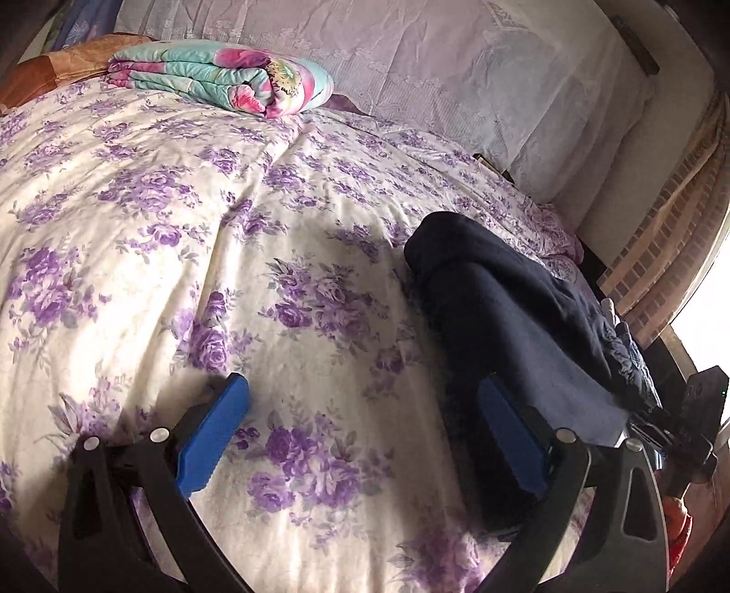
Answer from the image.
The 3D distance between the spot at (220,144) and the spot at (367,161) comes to 32.5 cm.
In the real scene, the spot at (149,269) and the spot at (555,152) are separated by 108.1 cm, point to point.
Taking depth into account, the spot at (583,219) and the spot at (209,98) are 127.4 cm apart.
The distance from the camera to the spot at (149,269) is 10.4 cm.
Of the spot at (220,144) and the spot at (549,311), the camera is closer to the spot at (549,311).
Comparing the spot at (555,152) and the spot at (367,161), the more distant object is the spot at (555,152).
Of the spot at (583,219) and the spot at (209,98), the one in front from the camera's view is the spot at (209,98).
